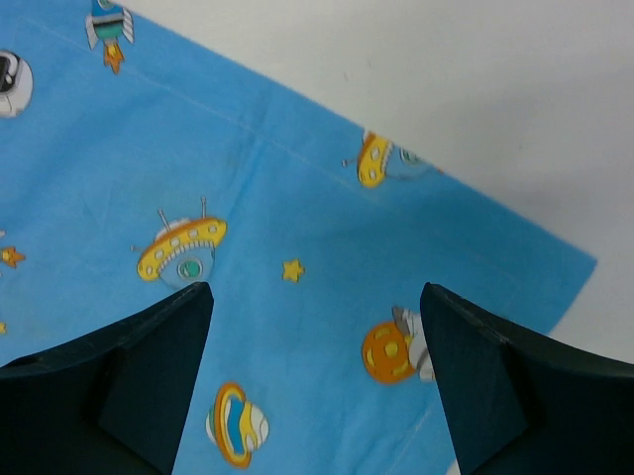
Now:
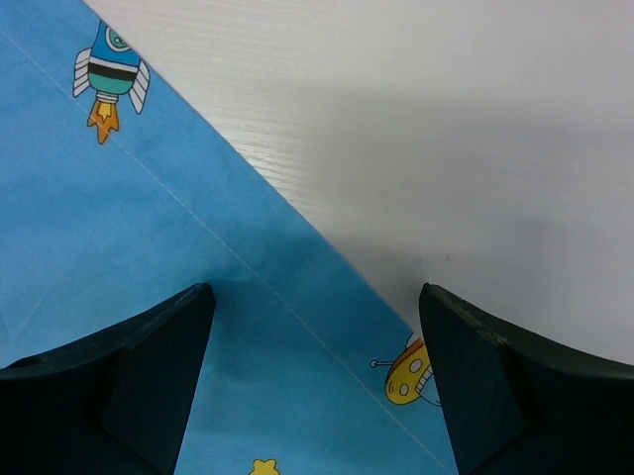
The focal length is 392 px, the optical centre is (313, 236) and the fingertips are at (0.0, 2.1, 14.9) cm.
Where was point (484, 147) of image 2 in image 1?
out of view
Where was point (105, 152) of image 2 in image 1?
[121, 79]
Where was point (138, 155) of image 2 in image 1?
[141, 73]
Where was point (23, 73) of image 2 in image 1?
[57, 48]
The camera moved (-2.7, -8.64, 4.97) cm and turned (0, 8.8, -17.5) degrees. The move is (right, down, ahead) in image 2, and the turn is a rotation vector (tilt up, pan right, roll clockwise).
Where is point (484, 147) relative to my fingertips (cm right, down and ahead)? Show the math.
In image 1: out of view, so can't triangulate
Depth: about 14.3 cm
Right of the camera = (x - centre x) * depth / focal length = (484 - 313) * 14.3 / 392 = 6.2 cm
Down from the camera = (y - centre y) * depth / focal length = (147 - 236) * 14.3 / 392 = -3.2 cm
From the fingertips = (right, down, depth) - fingertips = (6.2, -3.2, 14.3) - (0.0, 2.1, 14.9) = (6.2, -5.3, -0.6) cm
If I closed now, would that point be between the fingertips? no
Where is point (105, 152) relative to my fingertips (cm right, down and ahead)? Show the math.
In image 1: (121, 79)
Lens distortion: small
With the camera's turn undone = (121, 79) rotated by (0, -8.8, 17.5) degrees = (104, 2)
Parallax in y = 2 - 152 = -150 px
Pixels from centre = 2 - 236 = -234 px
Depth = (focal length * move down - pixels from centre * move ahead) / parallax = (392 * (-8.64) - (-234) * 4.97) / (-150) = (-3386.88 - (-1162.98)) / (-150) = -2223.9 / (-150) = 14.8 cm
Right of the camera = (x - centre x) * depth / focal length = (105 - 313) * 14.8 / 392 = -7.9 cm
Down from the camera = (y - centre y) * depth / focal length = (152 - 236) * 14.8 / 392 = -3.2 cm
From the fingertips = (right, down, depth) - fingertips = (-7.9, -3.2, 14.8) - (0.0, 2.1, 14.9) = (-7.9, -5.3, -0.1) cm
If I closed now, would that point be between the fingertips? no
